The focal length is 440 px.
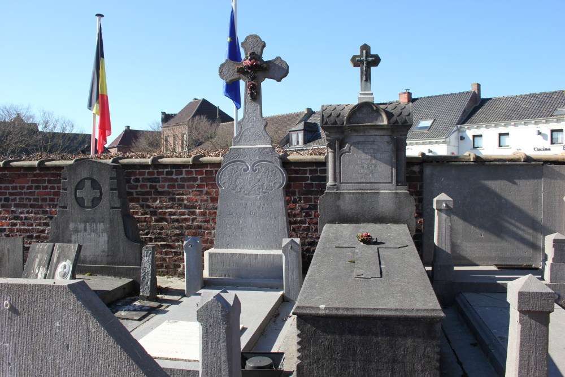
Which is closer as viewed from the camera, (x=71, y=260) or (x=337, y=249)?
(x=337, y=249)

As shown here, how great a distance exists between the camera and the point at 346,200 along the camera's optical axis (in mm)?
5117

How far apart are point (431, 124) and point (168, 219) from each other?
87.3 ft

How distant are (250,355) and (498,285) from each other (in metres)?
3.13

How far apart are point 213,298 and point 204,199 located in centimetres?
496

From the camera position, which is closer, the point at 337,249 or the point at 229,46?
the point at 337,249

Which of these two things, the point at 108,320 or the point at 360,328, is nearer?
the point at 108,320

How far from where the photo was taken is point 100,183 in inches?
242

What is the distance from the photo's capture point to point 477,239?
6852mm

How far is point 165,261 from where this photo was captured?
745cm

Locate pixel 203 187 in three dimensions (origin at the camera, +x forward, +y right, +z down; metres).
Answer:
(7.35, -1.32, -0.01)

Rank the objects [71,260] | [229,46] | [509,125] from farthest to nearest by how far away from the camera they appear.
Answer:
1. [509,125]
2. [229,46]
3. [71,260]

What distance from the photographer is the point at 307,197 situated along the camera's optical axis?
7.12 meters

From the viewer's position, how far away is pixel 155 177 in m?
7.46

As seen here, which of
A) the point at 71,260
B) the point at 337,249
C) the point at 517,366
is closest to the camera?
the point at 517,366

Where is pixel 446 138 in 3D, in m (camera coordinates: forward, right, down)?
(28.89, 10.81, -3.31)

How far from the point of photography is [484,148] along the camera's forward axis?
2931 cm

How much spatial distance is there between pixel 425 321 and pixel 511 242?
4.65 m

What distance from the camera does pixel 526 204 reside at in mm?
6785

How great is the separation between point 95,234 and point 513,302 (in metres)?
5.35

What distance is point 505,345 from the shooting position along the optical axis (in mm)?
3500

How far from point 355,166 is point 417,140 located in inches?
1044

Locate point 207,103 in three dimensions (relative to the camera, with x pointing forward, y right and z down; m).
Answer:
(37.50, -6.45, -7.30)
